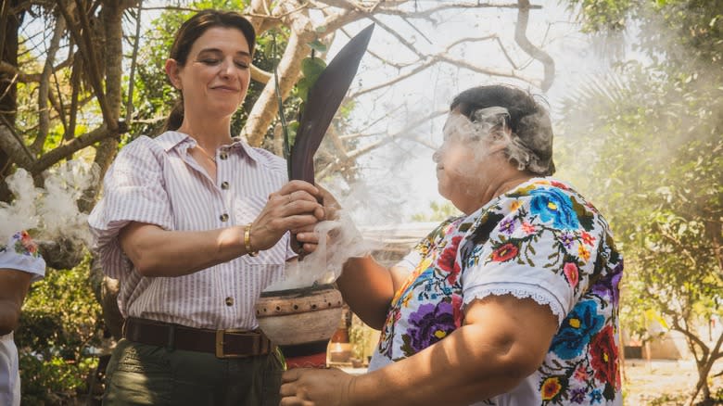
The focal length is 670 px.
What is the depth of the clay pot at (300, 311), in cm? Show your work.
Endpoints: (256, 318), (344, 305)
Actual size ≈ 19.7 cm
Size in pixels = sqrt((344 - 256)^2 + (318 - 305)^2) = 89 px
Distance = focal length * actual size / size in pixels = 670 * 19.7 / 89 = 148.3 cm
